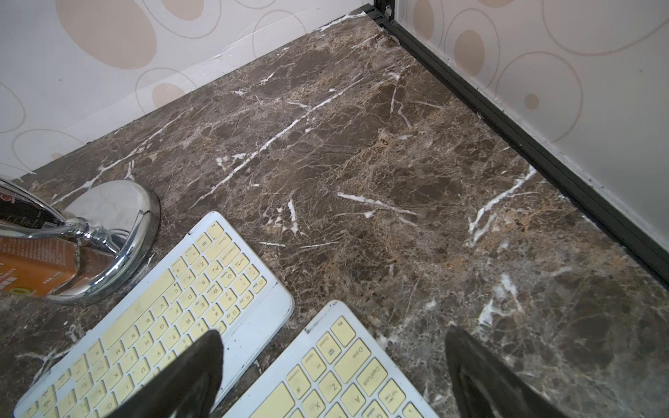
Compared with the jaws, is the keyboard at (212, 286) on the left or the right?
left
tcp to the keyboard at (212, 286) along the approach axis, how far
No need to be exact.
11 cm
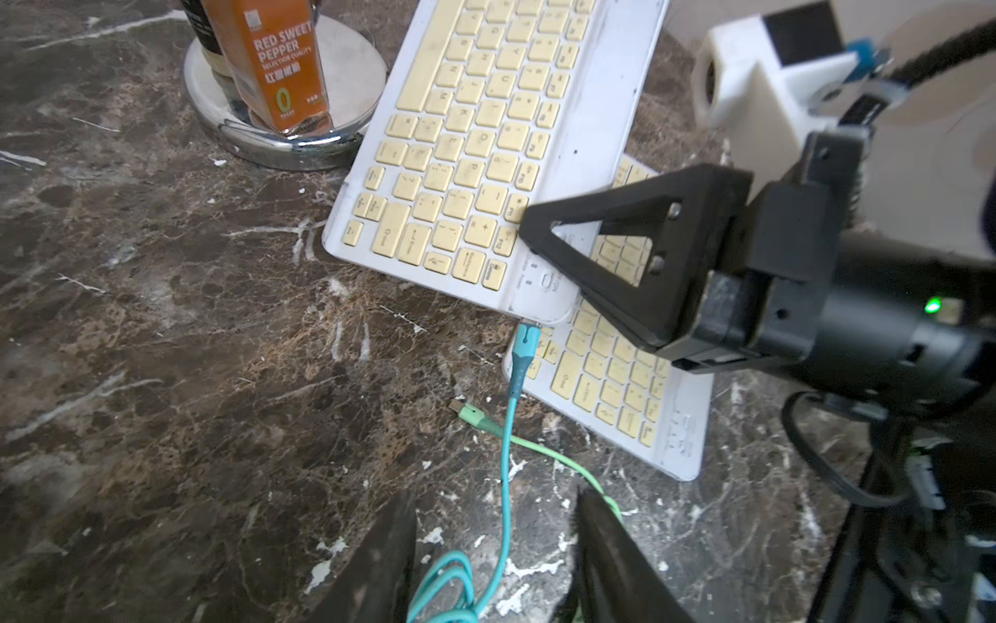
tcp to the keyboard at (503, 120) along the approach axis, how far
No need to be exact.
14 cm
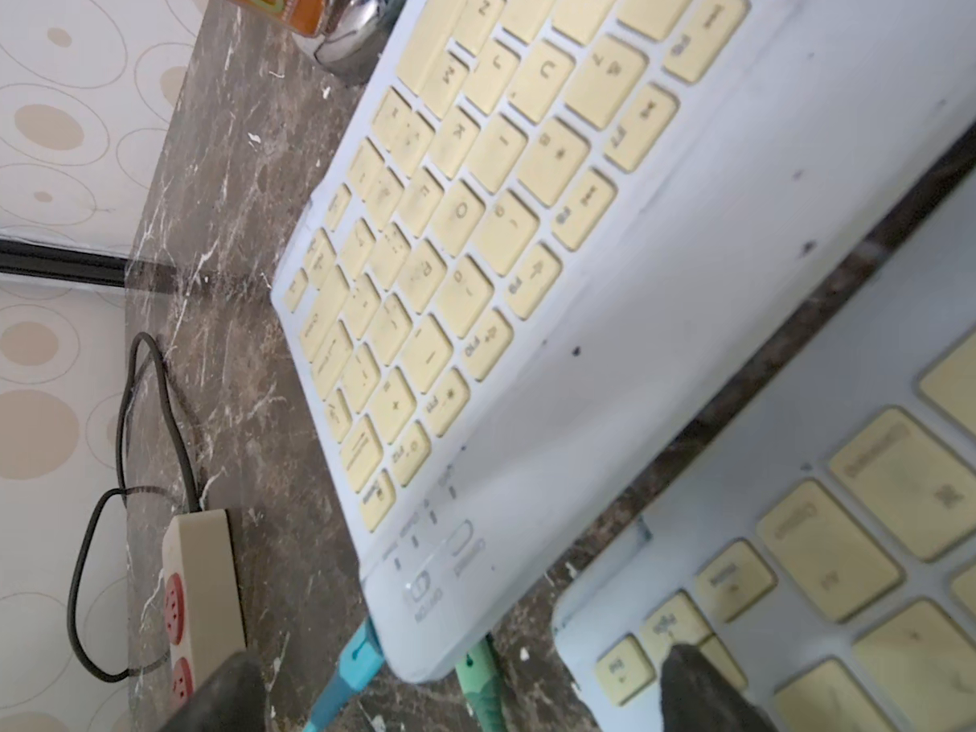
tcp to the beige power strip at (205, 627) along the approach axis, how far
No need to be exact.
14 cm
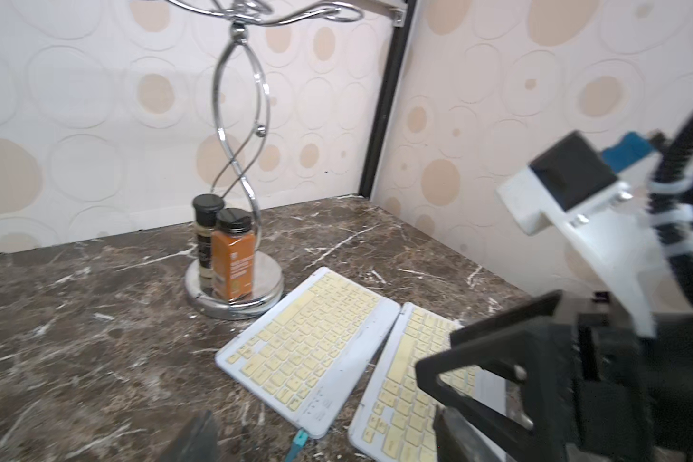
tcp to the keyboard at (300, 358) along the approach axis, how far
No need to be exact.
22 cm
